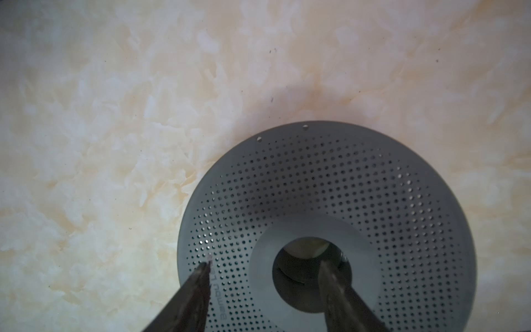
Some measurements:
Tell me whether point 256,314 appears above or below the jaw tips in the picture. below
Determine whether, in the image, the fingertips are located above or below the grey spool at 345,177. below
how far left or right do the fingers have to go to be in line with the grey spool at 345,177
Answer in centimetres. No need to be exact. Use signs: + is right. 5
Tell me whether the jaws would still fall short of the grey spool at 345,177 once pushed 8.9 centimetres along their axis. no
